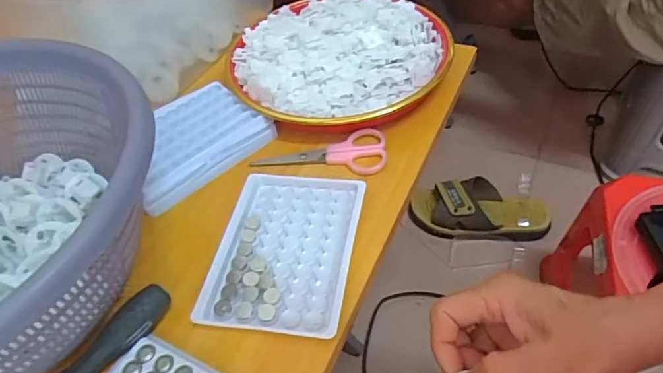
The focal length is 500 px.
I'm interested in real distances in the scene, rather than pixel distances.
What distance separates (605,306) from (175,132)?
36.2cm

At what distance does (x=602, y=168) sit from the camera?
1.000 metres

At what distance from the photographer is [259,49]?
49.7 centimetres

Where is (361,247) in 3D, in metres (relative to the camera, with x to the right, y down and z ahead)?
(0.023, 0.044, 0.363)

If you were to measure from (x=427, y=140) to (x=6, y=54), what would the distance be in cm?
34.0

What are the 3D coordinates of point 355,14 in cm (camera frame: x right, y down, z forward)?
(2.7, -18.3, 52.2)

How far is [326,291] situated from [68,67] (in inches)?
10.05

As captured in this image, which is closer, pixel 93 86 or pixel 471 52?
pixel 93 86

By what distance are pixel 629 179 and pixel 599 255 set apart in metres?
0.119

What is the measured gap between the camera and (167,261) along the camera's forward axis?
385 mm

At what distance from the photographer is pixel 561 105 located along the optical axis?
1.192 metres

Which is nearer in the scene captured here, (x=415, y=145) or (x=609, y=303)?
(x=609, y=303)

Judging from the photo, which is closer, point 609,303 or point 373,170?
point 609,303

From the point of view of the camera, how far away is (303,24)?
1.697 ft

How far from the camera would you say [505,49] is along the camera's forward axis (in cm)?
139.5

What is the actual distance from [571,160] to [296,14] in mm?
765

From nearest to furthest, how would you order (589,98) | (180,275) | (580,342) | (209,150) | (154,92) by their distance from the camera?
(580,342) → (180,275) → (209,150) → (154,92) → (589,98)

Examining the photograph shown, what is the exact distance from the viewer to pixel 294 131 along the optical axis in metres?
0.458

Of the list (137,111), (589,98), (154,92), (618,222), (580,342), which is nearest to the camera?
(580,342)

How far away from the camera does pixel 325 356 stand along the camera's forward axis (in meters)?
0.309

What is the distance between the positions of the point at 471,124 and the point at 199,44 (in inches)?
27.10

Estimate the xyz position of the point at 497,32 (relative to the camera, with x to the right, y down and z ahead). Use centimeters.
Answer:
(45.8, -42.2, 132.1)

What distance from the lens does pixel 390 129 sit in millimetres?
440
